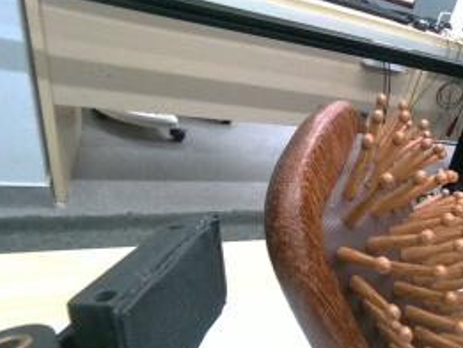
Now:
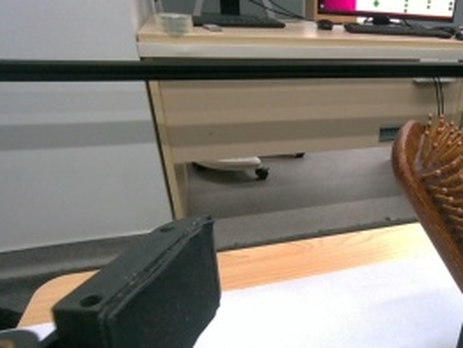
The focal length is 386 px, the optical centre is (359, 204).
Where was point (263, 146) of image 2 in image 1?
[178, 104]
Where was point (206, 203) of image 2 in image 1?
[101, 158]
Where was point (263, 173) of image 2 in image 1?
[179, 134]
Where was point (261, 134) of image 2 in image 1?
[177, 88]
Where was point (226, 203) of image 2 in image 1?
[126, 162]
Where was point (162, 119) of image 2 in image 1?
[40, 45]
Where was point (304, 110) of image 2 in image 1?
[233, 71]
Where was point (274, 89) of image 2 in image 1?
[198, 38]
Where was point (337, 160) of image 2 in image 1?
[268, 134]
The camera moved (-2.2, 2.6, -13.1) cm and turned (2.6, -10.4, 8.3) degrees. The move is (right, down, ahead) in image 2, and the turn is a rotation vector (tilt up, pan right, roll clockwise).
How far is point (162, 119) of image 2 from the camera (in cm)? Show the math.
Match in image 1: (40, 45)
Lens distortion: small
With the camera's turn undone = (40, 45) rotated by (-2.6, 10.4, -8.3) degrees = (132, 119)
Parallax in x = 132 − 162 = -30 px
Pixels from centre = 132 − 359 = -227 px
Depth = (focal length × move right − pixels from centre × move ahead) ÷ parallax = (386 × (-2.2) − (-227) × (-13.1)) ÷ (-30) = (-849.2 − 2973.7) ÷ (-30) = -3822.9 ÷ (-30) = 127.4 cm
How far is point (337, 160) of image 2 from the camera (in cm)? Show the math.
Match in image 1: (268, 134)
Lens distortion: small
With the camera's turn undone = (268, 134) rotated by (-2.6, 10.4, -8.3) degrees = (332, 162)
Parallax in x = 332 − 337 = -5 px, too small to triangulate
Estimated depth ≈ 220.1 cm
